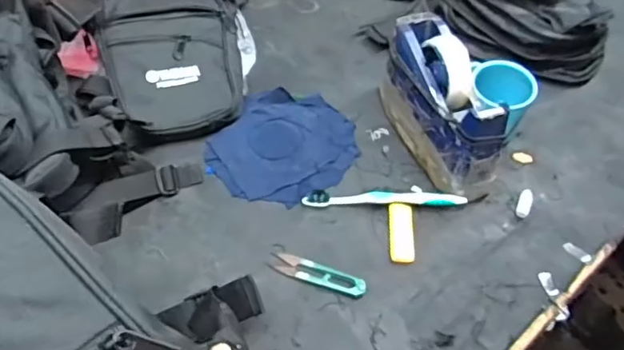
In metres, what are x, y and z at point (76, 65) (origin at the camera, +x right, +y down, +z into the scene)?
(-0.316, -0.147, 0.734)

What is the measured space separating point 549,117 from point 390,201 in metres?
0.26

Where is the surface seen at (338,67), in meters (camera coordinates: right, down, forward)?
(0.038, -0.151, 0.771)

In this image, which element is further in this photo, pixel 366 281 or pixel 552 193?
pixel 552 193

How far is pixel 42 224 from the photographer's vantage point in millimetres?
276

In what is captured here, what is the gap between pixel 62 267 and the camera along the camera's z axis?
275 millimetres

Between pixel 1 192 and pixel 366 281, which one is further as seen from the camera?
pixel 366 281

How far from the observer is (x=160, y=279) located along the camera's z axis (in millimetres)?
551

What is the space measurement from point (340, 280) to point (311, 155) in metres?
0.17

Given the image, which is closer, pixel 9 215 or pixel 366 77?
pixel 9 215

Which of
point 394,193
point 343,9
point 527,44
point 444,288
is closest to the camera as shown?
point 444,288

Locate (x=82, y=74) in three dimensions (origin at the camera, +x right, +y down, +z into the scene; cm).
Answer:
(-29.9, -13.0, 71.2)

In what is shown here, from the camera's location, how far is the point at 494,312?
0.55 metres

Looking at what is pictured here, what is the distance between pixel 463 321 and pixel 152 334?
35.0cm

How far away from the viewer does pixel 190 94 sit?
0.66 m

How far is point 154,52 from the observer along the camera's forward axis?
0.68 m

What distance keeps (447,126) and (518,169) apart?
0.14 metres

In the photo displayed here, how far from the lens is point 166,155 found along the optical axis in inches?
25.63

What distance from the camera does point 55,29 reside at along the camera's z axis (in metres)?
0.63

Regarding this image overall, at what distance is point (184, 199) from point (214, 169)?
0.170 ft

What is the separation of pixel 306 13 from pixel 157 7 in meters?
0.24

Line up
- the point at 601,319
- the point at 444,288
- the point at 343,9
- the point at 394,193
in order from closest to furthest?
the point at 444,288 < the point at 394,193 < the point at 343,9 < the point at 601,319

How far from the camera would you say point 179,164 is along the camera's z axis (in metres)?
0.64
